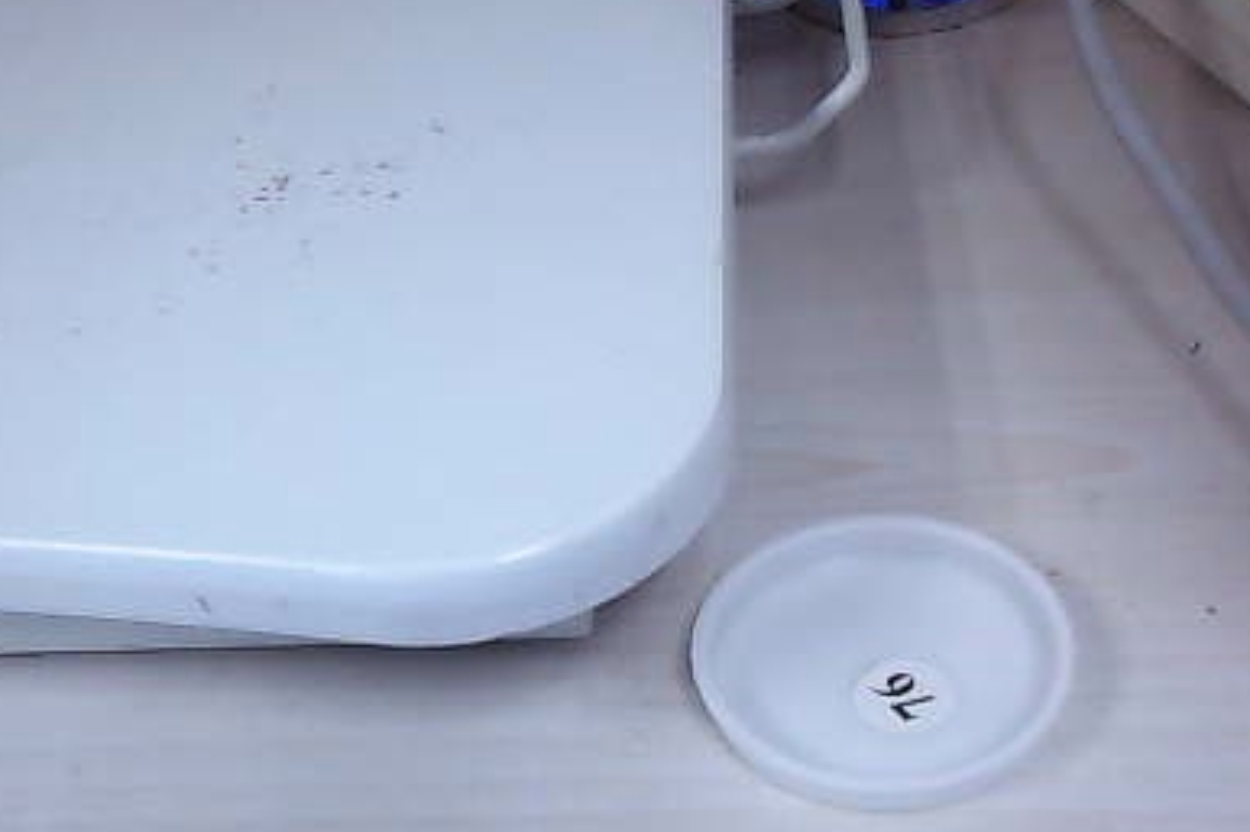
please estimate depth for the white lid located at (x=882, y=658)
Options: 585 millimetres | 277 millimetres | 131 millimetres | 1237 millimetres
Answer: 277 millimetres
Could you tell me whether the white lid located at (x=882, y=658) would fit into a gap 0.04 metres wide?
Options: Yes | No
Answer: No
